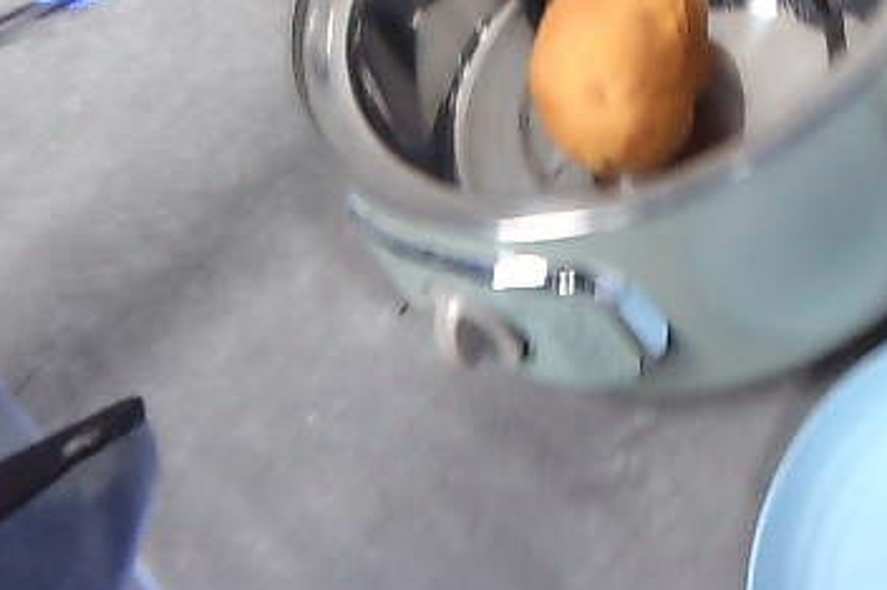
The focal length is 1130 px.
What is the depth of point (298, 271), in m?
0.54
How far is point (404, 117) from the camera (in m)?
0.43
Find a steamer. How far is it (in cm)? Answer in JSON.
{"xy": [737, 243], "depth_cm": 32.9}
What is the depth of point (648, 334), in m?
0.35
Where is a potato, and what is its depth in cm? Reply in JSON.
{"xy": [616, 51], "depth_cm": 39.2}
